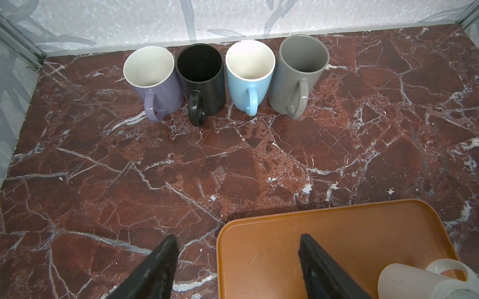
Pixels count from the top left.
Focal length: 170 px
Prompt: Which sideways nudge to the purple mug seen at (148, 66) is the risky one with the grey ceramic mug seen at (303, 59) nearby, left or right from the camera's view? Format: JSON
Response: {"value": "right"}

Prompt: Starting your eye at the grey ceramic mug seen at (303, 59) in the image and moving it to the purple mug seen at (148, 66), does your gaze move right or left? Format: JSON
Response: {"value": "left"}

